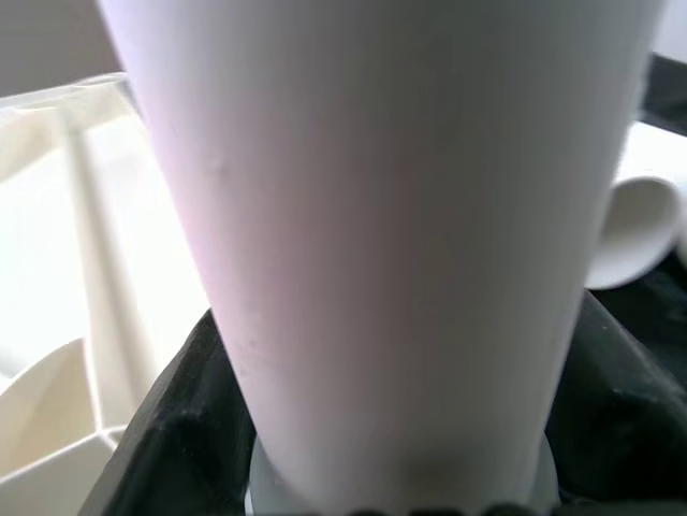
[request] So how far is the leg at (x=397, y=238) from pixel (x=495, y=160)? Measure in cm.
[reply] 1.4 centimeters.
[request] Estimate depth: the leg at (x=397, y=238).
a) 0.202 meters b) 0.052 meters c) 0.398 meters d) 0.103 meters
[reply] b)
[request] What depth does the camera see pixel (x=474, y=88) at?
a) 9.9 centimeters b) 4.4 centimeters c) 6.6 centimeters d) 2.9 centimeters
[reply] b)
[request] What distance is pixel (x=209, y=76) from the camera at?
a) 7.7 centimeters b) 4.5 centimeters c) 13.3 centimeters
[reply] b)
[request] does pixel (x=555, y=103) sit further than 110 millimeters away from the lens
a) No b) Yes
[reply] a)
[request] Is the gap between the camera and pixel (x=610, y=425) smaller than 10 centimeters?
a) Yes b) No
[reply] a)
